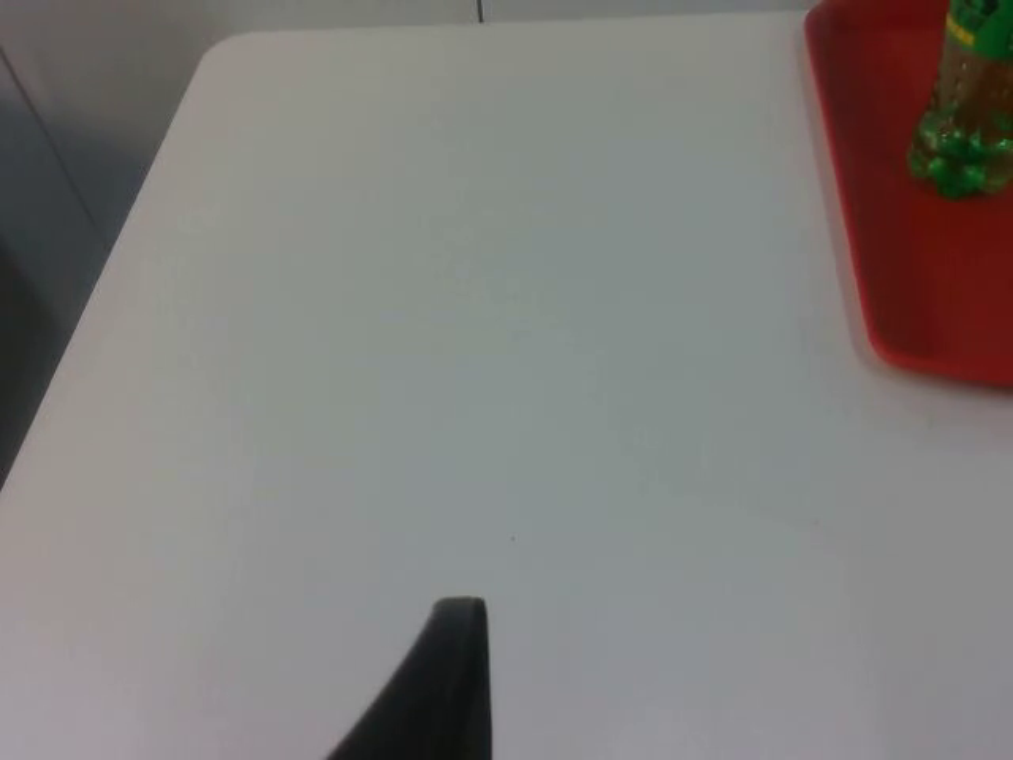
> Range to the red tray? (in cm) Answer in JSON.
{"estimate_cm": 53.7}
